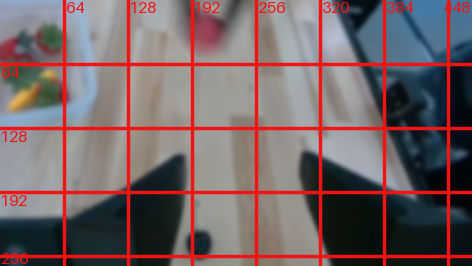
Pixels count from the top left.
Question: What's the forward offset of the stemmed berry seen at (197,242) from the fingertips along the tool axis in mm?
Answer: 107

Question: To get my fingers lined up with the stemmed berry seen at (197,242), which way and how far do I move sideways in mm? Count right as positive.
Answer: -29

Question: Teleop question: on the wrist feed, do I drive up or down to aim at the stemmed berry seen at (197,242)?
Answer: down

